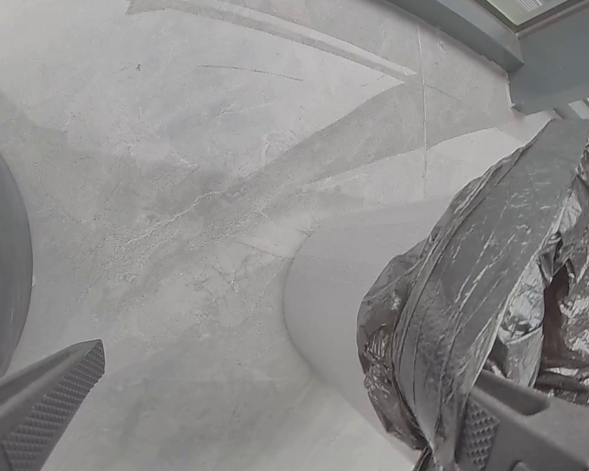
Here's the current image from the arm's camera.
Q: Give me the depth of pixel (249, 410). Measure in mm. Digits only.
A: 313
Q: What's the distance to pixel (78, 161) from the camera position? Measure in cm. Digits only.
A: 23
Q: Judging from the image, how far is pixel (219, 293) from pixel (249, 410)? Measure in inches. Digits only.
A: 5
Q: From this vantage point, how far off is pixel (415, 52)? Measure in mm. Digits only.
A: 406
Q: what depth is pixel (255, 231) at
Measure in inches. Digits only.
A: 12
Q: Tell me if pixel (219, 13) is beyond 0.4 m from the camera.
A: no
